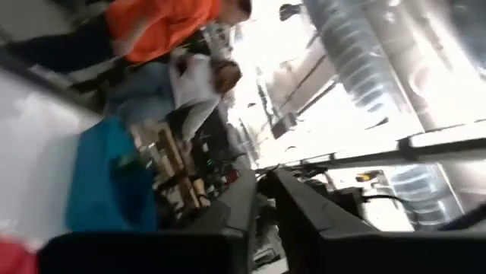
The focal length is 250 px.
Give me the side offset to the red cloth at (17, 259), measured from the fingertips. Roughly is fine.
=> Left: 23 centimeters.
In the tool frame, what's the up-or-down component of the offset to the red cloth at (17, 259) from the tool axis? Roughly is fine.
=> Down: 13 centimeters.
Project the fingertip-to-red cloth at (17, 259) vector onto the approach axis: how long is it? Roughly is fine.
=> 9 centimeters.
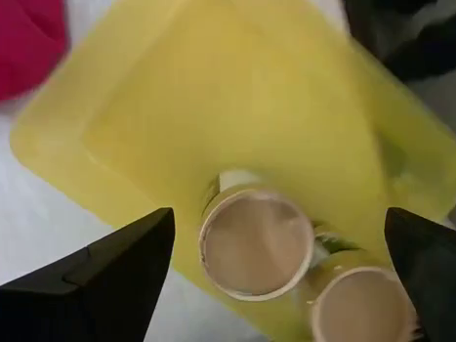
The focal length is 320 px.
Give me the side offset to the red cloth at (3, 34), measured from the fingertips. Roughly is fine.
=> Left: 17 centimeters.
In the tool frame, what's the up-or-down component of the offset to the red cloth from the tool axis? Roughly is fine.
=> Up: 7 centimeters.
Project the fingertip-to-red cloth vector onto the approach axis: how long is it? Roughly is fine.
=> 12 centimeters.
